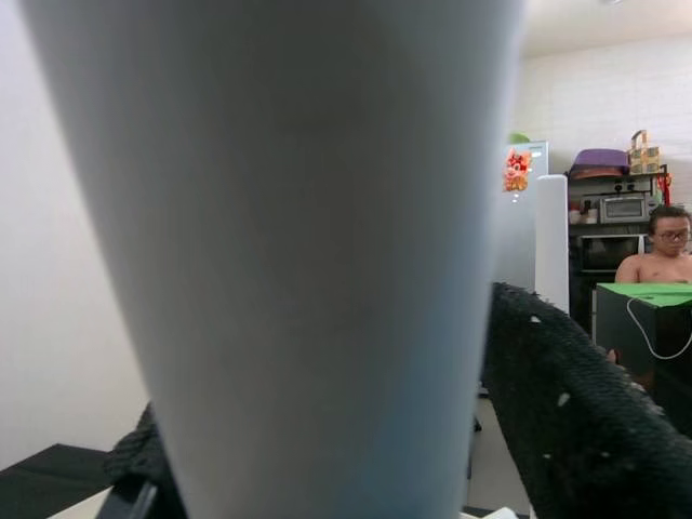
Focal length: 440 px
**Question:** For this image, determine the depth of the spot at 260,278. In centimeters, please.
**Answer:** 5.5 cm

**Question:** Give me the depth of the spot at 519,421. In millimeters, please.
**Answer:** 69 mm

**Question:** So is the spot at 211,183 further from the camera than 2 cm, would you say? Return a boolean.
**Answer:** True

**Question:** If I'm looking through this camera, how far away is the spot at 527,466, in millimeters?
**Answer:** 67 mm

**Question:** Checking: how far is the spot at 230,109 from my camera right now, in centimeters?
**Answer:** 4.9 cm

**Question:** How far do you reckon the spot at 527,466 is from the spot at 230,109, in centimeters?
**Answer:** 6.6 cm

